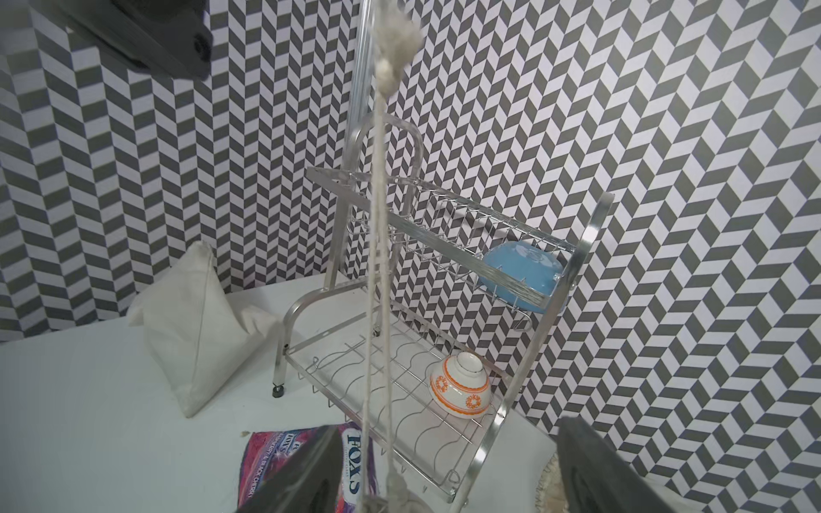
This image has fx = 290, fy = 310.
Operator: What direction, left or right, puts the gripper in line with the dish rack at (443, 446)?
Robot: right
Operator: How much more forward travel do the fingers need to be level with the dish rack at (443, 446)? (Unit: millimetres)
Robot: 239 millimetres
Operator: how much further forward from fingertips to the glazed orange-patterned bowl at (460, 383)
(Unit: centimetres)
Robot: 28.1 centimetres
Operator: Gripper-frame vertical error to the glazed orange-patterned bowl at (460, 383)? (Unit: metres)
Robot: 0.286 metres down
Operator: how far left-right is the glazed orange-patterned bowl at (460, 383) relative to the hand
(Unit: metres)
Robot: 0.050 metres to the right
